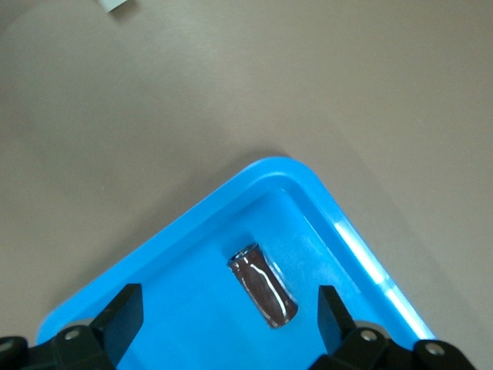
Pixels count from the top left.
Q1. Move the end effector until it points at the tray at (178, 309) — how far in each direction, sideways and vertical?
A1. 5.0cm to the left; 4.9cm down.

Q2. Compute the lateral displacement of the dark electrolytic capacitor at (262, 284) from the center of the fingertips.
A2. 2.0cm to the right.

